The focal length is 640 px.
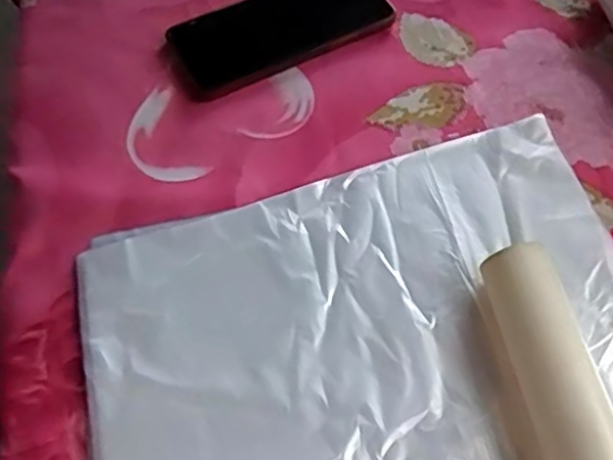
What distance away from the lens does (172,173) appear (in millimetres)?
429

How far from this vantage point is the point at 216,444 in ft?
1.138

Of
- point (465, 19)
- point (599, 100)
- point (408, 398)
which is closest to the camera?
point (408, 398)

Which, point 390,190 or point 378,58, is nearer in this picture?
point 390,190

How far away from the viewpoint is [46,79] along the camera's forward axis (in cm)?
49.2

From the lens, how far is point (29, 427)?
36.7 centimetres

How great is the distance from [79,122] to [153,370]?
200 millimetres

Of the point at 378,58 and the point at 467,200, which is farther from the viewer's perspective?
the point at 378,58

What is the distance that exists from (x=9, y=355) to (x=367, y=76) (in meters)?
0.287

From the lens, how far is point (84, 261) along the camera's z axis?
1.314ft

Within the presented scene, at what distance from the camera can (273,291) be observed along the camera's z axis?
1.245ft

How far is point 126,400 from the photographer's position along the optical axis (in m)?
0.362

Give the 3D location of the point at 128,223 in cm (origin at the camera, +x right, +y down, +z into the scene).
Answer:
(-10.9, -0.6, 41.3)

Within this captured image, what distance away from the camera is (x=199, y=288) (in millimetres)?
387

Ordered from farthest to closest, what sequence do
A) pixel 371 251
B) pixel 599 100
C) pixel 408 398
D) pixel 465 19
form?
pixel 465 19, pixel 599 100, pixel 371 251, pixel 408 398

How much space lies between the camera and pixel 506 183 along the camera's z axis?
0.401 m

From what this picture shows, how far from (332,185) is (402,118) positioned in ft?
0.255

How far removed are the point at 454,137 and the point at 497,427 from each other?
18.9 cm

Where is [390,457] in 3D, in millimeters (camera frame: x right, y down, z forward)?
(43, 113, 335)

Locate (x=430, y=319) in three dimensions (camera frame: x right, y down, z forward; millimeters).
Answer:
(71, 50, 367)

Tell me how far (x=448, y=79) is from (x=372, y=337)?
20.3 centimetres

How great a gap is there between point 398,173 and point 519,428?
0.166 meters

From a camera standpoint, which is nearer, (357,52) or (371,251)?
(371,251)
